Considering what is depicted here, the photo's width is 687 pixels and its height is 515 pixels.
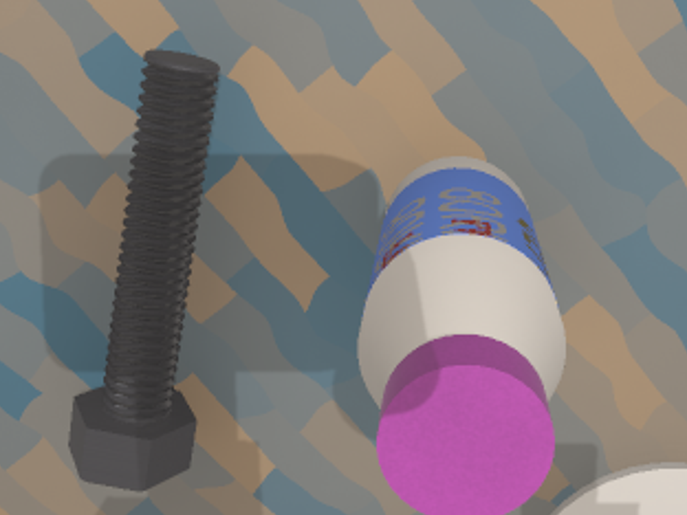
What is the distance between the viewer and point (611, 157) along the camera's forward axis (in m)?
0.270

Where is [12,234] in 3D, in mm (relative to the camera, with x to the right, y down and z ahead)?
(-95, -7, 296)

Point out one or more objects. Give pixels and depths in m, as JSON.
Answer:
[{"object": "bolt", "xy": [150, 287], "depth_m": 0.273}, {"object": "bottle", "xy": [461, 344], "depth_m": 0.164}]

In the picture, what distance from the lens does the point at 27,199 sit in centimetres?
29.2

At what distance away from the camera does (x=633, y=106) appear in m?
0.265

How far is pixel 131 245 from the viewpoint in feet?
0.889

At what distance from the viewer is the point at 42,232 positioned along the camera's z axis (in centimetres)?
29.5

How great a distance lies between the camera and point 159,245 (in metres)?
0.267

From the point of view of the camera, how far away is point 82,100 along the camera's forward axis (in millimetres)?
281

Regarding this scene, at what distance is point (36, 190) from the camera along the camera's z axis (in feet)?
0.955
